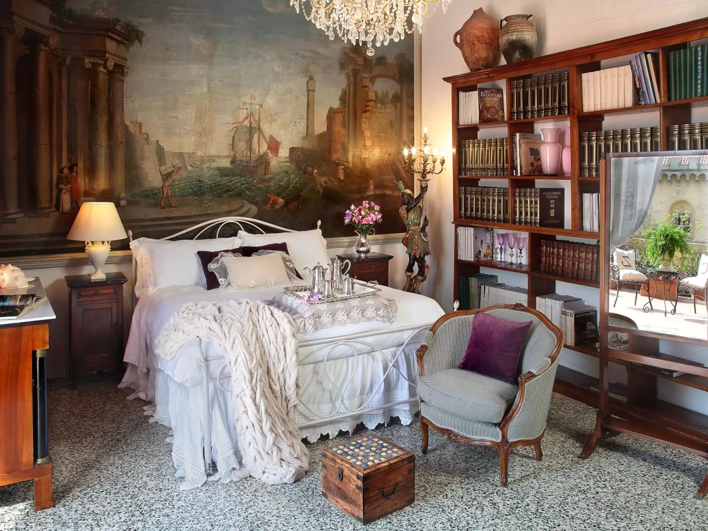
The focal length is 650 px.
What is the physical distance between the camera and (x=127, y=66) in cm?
570

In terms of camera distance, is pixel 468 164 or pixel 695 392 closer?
pixel 695 392

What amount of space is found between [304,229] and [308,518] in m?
3.79

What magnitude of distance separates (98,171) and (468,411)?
3.83 m

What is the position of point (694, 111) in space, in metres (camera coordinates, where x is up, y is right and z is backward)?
(1.08, 2.39, -4.58)

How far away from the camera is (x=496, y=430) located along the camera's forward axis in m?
3.76

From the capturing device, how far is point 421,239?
665 cm

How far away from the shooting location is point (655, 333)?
394 centimetres

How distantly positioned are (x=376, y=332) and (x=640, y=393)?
199 centimetres

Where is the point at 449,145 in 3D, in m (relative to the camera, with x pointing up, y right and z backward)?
(1.30, 1.03, -7.02)

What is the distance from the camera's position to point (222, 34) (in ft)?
20.1

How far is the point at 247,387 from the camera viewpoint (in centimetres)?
382

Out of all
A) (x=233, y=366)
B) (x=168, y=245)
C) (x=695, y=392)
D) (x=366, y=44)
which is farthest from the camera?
(x=366, y=44)

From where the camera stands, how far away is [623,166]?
405cm

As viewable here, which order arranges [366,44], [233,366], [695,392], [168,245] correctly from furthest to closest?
[366,44] → [168,245] → [695,392] → [233,366]

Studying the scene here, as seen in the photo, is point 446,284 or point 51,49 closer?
point 51,49

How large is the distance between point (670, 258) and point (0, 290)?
4277 mm

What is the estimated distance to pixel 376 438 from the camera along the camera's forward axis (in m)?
3.66

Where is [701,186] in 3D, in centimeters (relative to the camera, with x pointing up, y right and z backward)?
(45, 196, -369)

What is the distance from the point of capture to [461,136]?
6.49 metres

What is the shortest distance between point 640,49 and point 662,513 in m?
3.08

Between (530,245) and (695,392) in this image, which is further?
(530,245)

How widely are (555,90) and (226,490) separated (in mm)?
3972
